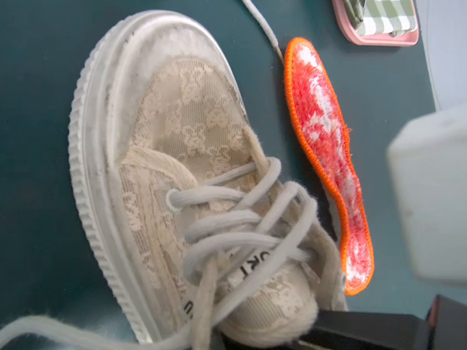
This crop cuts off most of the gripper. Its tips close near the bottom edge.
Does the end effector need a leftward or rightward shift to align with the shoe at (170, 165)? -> left
